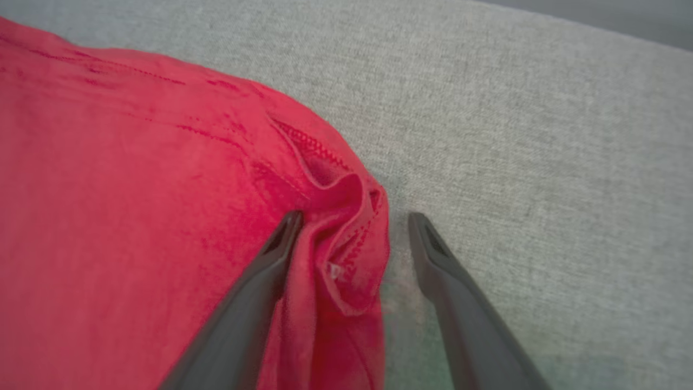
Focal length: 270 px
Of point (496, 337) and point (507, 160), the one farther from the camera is point (507, 160).
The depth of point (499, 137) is 11 cm.
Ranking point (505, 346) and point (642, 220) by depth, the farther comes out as point (642, 220).
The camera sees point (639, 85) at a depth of 11 cm.
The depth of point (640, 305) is 9 cm.
